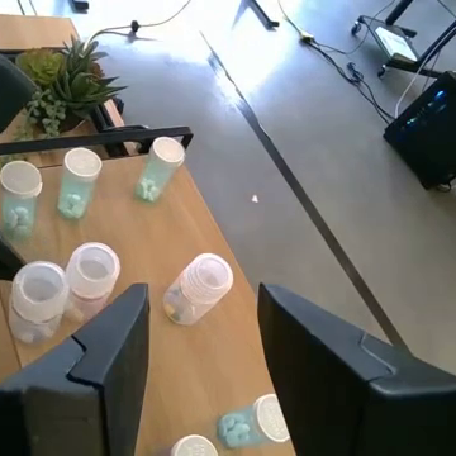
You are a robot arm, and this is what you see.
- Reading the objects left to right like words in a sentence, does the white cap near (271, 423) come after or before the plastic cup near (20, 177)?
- After.
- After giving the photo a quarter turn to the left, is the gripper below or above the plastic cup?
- Above.
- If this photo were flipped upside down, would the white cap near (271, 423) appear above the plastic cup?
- Yes.
